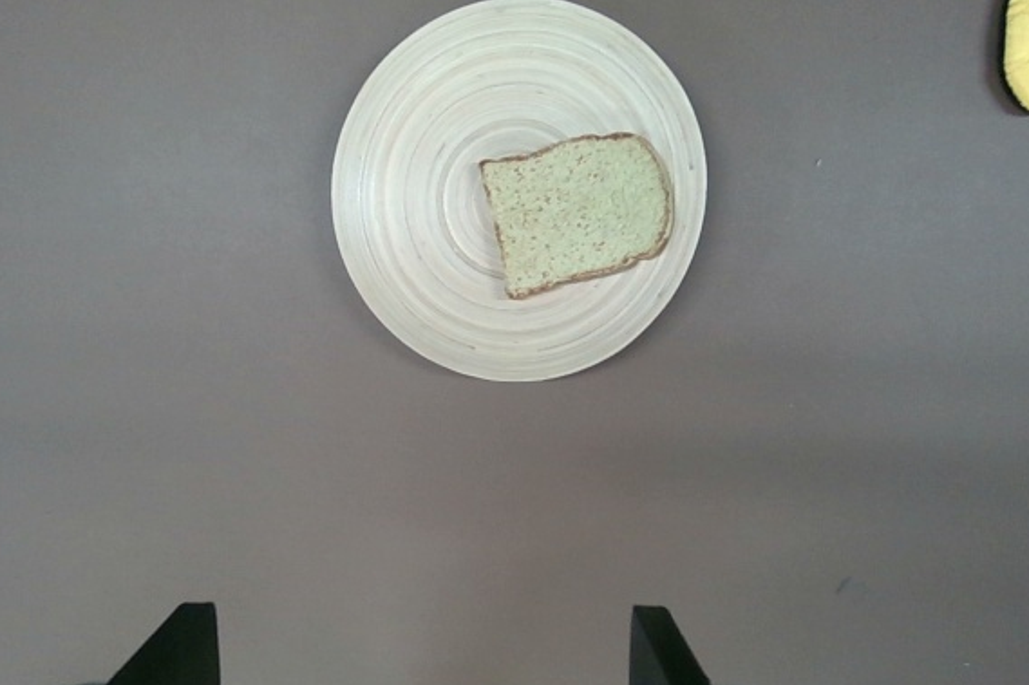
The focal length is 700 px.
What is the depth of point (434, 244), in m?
0.60
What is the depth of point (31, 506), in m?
0.69
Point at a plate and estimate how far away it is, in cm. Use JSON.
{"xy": [505, 76], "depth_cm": 56.8}
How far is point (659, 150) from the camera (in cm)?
55.5
